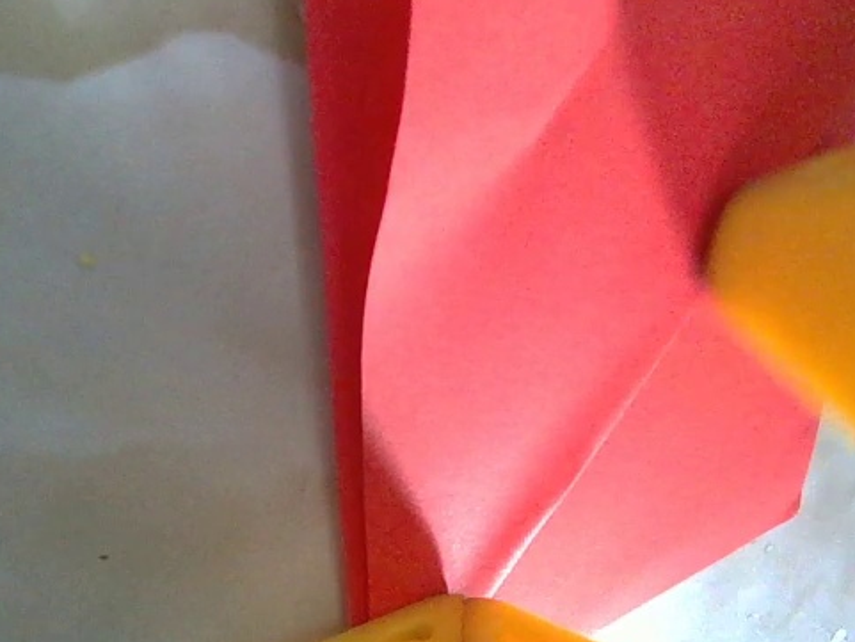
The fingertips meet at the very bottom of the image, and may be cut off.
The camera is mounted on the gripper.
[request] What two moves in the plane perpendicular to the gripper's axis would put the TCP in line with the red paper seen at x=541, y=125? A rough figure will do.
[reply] 1 centimeter right and 6 centimeters up.
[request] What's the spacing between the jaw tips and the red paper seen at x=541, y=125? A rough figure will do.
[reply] 6 centimeters.
